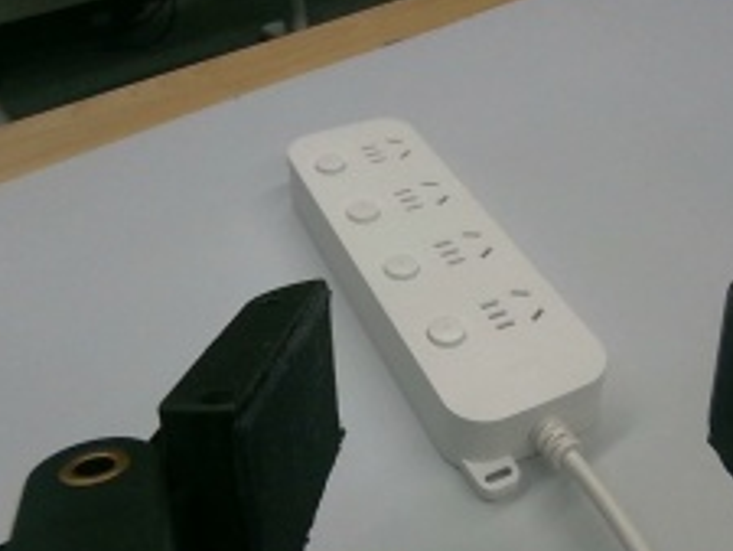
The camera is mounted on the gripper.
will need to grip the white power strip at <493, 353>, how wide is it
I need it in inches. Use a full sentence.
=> A gripper closing on the white power strip at <493, 353> needs an opening of about 2.9 in.
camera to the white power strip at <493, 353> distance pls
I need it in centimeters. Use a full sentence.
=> Looking through the camera, the white power strip at <493, 353> is about 26.7 cm away.
